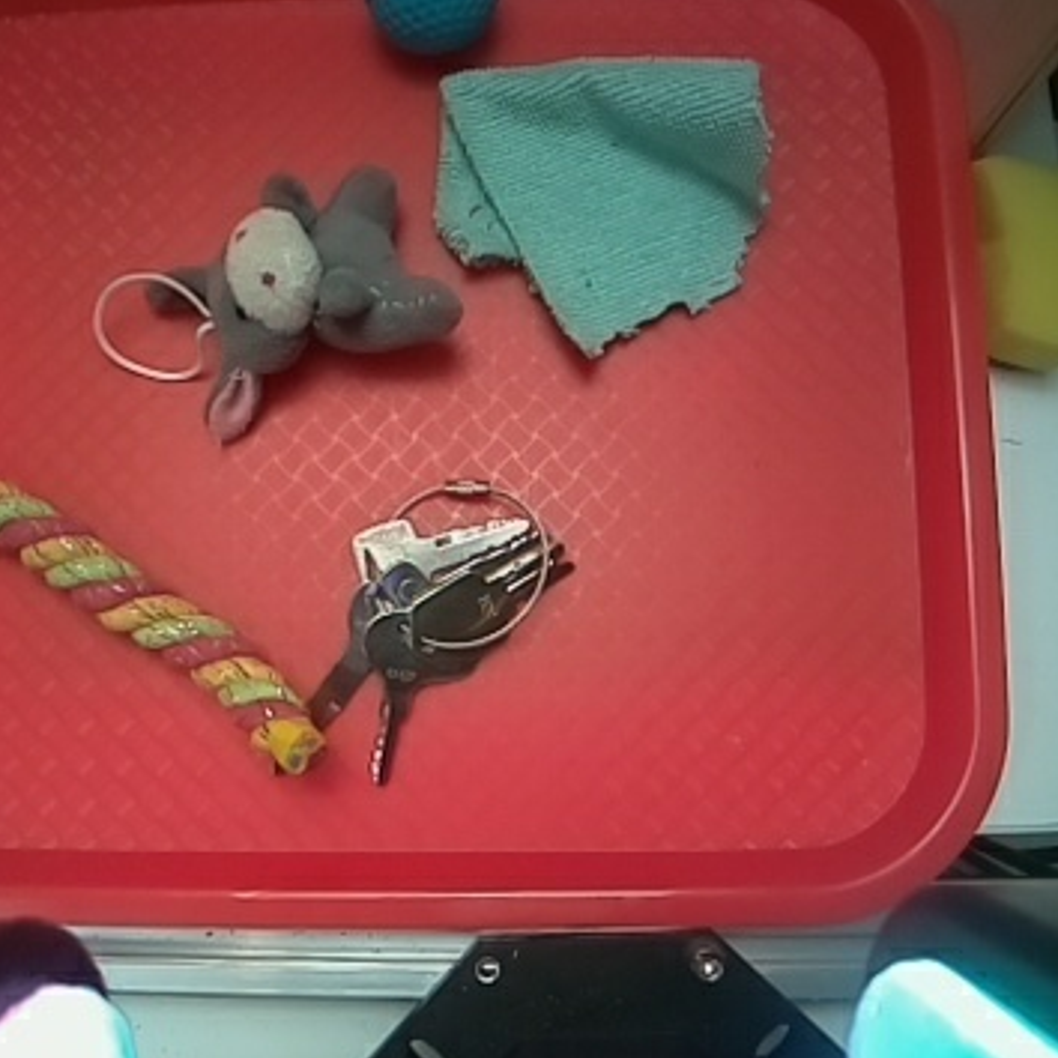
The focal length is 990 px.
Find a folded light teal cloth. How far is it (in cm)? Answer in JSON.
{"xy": [611, 180], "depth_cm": 29.3}
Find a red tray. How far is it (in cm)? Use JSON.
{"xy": [868, 497], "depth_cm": 29.2}
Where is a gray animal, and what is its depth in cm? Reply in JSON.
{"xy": [315, 270], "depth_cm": 26.0}
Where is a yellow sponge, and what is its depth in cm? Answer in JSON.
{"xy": [1044, 258], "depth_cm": 27.9}
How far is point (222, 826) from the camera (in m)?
0.290
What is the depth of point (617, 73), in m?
0.284
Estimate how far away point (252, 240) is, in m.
0.256
